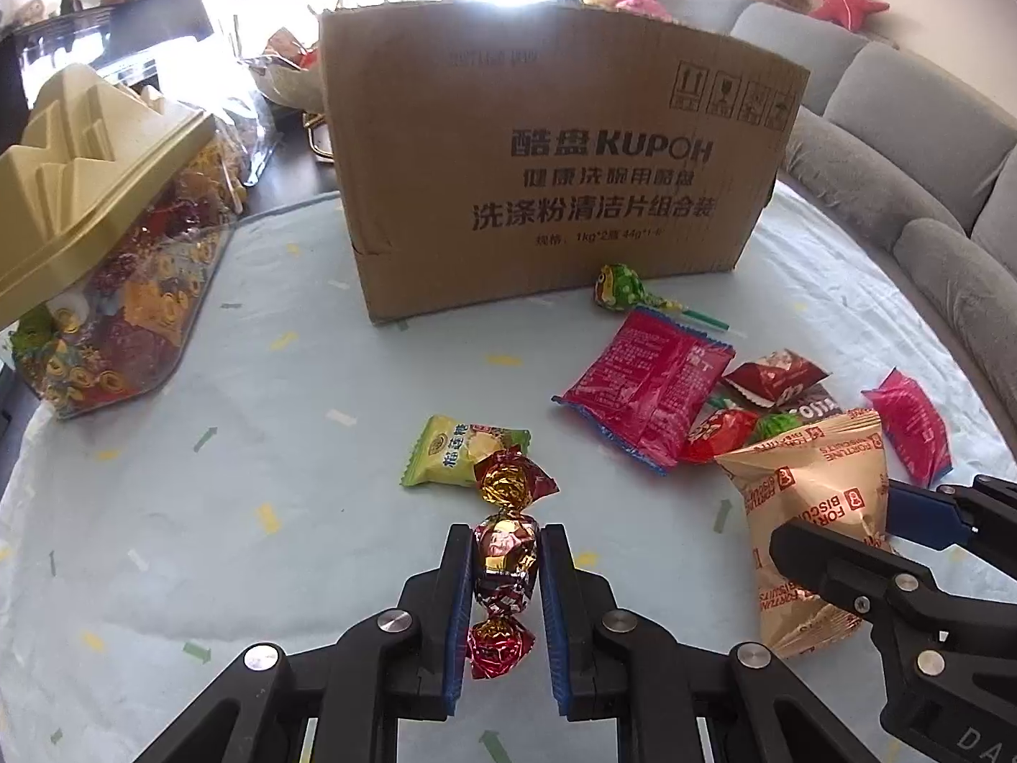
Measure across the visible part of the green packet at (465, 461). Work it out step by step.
Actual size ≈ 2.2 cm
Edges: (461, 485), (472, 424)
Size in the image = √((472 − 461)² + (485 − 424)²) = 62 px
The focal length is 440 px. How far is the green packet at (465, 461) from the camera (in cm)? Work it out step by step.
Distance = focal length × actual size / size in the image = 440 × 2.2 / 62 = 15.6 cm
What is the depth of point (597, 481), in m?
0.165
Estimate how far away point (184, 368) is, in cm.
19.3
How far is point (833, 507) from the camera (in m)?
0.102
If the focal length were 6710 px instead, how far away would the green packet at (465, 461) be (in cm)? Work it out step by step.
Distance = focal length × actual size / size in the image = 6710 × 2.2 / 62 = 238.1 cm
